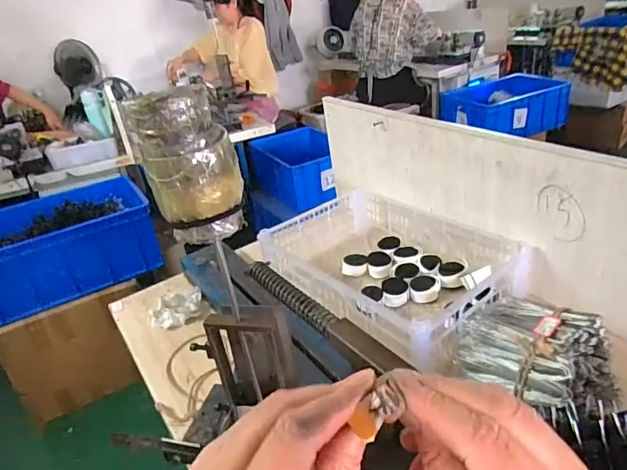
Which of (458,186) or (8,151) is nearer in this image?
(458,186)

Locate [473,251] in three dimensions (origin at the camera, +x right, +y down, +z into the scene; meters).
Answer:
(0.288, 0.029, 0.812)

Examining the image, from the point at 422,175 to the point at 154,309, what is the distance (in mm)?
578

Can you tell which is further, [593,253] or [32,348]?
[32,348]

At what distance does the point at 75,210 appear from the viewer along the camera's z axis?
5.088ft

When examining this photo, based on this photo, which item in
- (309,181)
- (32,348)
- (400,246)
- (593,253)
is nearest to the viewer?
(593,253)

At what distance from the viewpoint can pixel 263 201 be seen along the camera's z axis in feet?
7.584

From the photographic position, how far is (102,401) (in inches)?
62.67

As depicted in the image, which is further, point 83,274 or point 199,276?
point 83,274

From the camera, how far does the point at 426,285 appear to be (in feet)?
2.629

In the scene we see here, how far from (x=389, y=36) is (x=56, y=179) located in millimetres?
1836

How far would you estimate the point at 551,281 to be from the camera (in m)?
0.727

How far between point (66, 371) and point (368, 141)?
125.0cm

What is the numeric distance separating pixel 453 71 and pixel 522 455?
264.3 centimetres

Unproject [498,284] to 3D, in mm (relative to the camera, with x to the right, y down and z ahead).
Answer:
(303, 81, 740)

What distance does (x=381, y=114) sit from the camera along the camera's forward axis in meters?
0.888

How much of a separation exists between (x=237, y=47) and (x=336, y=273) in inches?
72.68

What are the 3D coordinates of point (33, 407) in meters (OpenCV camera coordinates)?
(-0.886, 0.547, 1.446)

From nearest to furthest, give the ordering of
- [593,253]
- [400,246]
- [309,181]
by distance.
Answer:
[593,253]
[400,246]
[309,181]

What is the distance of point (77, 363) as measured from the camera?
1.514m

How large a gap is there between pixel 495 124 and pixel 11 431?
2471 millimetres

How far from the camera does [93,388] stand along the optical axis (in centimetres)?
155.8

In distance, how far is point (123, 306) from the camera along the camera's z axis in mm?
902
